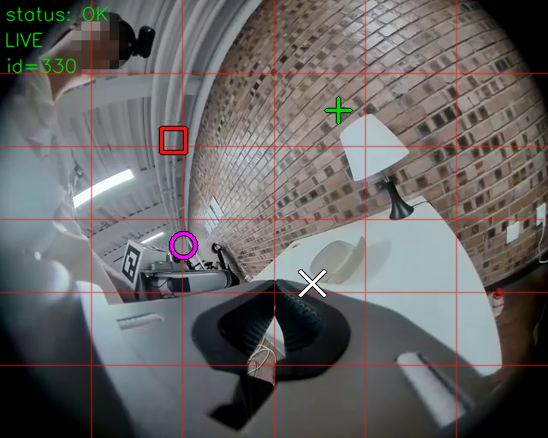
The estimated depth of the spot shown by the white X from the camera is 1.2 feet.
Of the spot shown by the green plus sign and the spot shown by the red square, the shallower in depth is the spot shown by the green plus sign.
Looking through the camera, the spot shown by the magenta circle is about 14.4 feet away.
